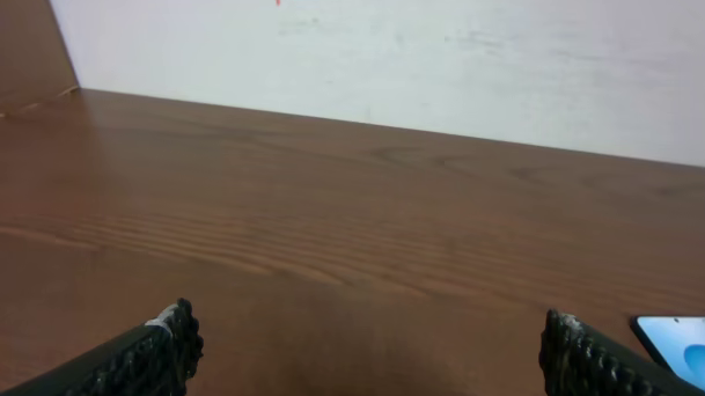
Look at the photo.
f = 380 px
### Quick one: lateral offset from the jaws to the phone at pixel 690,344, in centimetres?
24.6 centimetres to the right.

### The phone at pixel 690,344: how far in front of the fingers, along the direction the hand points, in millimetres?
140 millimetres.

